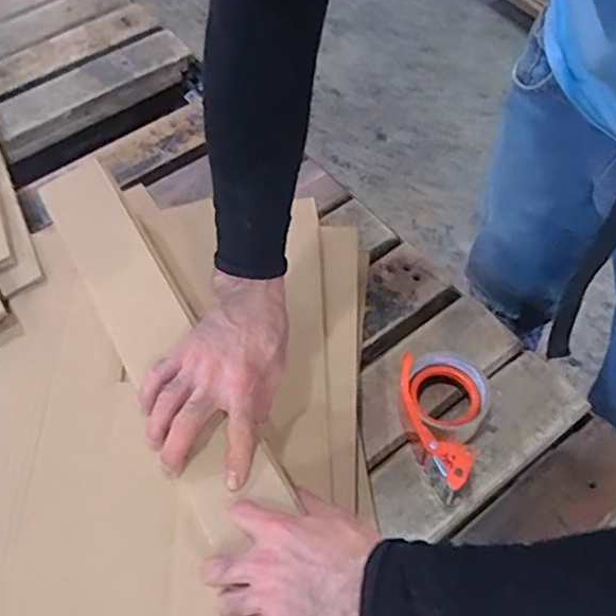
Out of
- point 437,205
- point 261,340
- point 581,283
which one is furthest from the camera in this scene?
point 437,205

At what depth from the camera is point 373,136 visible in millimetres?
1628

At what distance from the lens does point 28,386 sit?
61.5 cm

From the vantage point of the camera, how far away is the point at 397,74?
1728 mm

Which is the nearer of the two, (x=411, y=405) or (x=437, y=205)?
(x=411, y=405)

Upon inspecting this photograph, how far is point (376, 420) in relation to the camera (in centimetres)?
63.7

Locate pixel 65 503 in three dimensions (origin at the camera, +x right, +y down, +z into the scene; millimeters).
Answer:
(-224, 180, 558)

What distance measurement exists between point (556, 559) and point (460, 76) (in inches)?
66.28

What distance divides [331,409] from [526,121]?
0.350 metres

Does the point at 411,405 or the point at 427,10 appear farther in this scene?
the point at 427,10

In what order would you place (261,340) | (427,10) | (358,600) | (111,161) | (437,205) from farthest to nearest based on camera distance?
(427,10), (437,205), (111,161), (261,340), (358,600)

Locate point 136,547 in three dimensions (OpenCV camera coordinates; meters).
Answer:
(-0.154, 0.215, 0.541)

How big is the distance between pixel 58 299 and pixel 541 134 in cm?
54.2

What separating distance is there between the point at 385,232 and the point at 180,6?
5.343 feet

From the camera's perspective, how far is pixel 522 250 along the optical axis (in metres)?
0.720

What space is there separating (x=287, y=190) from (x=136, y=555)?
34.6 centimetres

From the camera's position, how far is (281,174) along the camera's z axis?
0.467 metres

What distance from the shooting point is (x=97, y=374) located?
61.7cm

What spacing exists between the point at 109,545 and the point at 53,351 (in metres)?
0.211

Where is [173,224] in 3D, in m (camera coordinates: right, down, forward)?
(-0.166, -0.103, 0.743)

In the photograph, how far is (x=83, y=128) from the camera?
3.108ft

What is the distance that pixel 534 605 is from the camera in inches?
12.58
